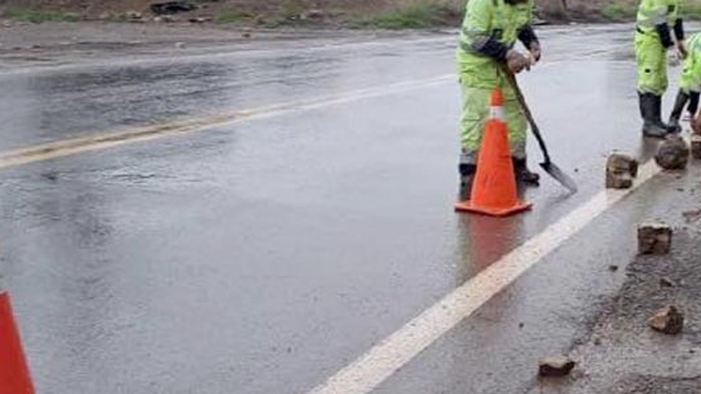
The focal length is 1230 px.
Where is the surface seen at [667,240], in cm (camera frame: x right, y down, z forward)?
(159, 22, 610)

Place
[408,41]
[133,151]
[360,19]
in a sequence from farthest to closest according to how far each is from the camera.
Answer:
1. [360,19]
2. [408,41]
3. [133,151]

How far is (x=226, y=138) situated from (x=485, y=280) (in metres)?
4.20

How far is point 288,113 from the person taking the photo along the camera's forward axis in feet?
36.2

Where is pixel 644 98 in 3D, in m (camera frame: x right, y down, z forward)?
(2.57, -0.86, 10.66)

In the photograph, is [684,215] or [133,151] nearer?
[684,215]

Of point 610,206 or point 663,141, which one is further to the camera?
point 663,141

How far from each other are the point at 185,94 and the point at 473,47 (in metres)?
5.06

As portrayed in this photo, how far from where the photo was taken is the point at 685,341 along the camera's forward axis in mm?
4751

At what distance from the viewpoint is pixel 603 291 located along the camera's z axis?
549cm

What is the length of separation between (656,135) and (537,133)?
2768 millimetres

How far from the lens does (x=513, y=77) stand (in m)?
7.91

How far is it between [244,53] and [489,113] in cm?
1025

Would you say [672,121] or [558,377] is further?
[672,121]

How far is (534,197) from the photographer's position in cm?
778

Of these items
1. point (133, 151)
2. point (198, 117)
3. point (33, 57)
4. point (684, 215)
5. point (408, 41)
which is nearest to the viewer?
point (684, 215)

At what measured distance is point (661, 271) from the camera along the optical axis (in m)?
5.79

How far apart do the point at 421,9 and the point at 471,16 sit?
2112 cm

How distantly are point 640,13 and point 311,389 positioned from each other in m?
7.29

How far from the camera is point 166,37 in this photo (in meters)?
21.4

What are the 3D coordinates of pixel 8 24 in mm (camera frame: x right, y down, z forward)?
(-6303, -3184, 23333)

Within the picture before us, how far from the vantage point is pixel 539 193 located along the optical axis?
312 inches

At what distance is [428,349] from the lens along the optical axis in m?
4.68
